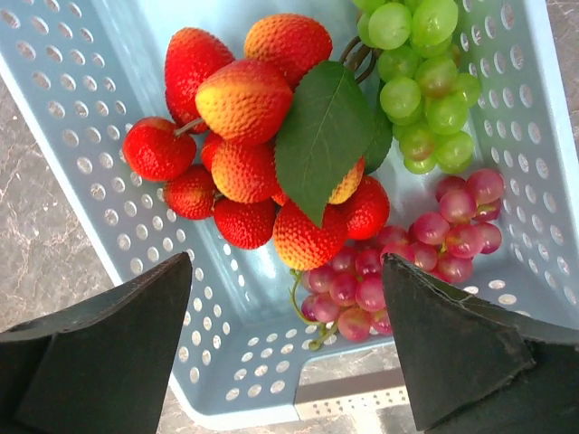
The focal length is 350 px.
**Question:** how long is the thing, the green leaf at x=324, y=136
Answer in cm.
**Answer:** Roughly 5.7 centimetres

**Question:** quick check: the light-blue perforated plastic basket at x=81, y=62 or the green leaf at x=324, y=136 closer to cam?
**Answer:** The green leaf

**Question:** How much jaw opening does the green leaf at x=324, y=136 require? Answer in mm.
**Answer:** Roughly 35 millimetres

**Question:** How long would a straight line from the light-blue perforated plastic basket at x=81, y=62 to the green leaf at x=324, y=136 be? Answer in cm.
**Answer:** Roughly 15.2 centimetres

